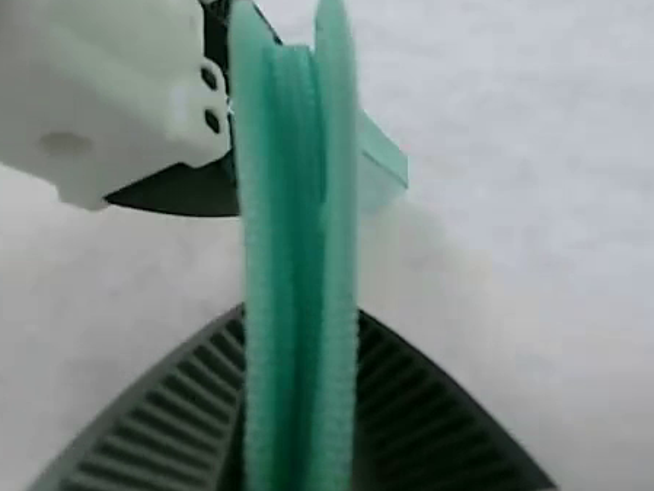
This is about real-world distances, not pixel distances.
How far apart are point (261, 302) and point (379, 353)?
0.025 meters

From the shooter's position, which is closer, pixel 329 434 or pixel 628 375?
pixel 329 434

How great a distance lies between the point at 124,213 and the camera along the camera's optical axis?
27.5cm

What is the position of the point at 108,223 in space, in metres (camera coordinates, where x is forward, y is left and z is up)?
(0.277, 0.090, 0.009)

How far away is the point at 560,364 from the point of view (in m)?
0.191

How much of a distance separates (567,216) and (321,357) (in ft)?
0.415

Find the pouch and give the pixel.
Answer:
(294, 139)

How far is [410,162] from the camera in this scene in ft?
0.754

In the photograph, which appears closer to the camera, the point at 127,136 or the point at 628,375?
the point at 127,136

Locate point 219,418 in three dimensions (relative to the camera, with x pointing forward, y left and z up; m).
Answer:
(0.099, 0.016, -0.026)

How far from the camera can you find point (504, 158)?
8.53 inches

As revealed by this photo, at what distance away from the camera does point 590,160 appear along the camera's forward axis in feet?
0.673

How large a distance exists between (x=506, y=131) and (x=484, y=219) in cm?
3.2

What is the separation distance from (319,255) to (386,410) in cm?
2.7

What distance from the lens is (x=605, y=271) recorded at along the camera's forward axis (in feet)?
0.635

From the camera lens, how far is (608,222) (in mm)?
197

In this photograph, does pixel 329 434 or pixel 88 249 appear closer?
pixel 329 434

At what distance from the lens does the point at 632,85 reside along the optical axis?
207 mm
